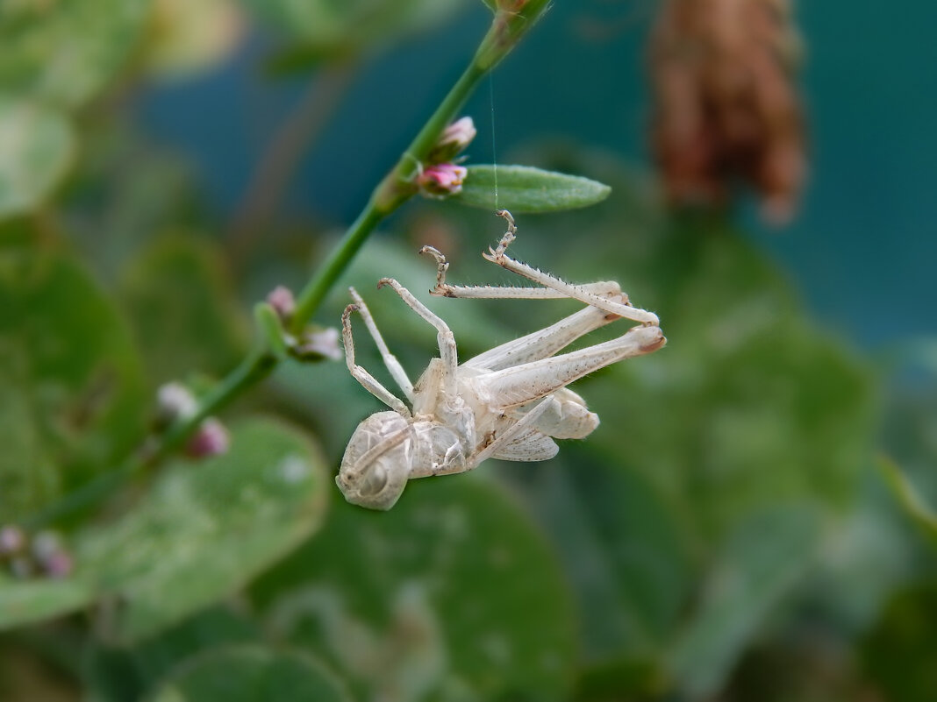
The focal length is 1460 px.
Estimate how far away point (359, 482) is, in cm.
8.5
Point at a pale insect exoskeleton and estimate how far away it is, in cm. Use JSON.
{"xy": [484, 385], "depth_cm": 9.2}
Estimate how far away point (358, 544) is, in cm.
12.4
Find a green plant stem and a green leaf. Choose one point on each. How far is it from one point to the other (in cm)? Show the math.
Green plant stem: pixel (308, 293), depth ~ 8.4 cm
Green leaf: pixel (205, 530), depth ~ 10.6 cm
Offset in the image plane ~ 1.9 cm
Depth offset = 10.6 - 8.4 = 2.2 cm
Straight-line distance = sqrt(offset in the image plane**2 + depth offset**2) = sqrt(1.9**2 + 2.2**2) = 2.9 cm
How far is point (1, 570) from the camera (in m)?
0.11
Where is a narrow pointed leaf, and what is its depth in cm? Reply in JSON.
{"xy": [527, 190], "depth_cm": 8.0}
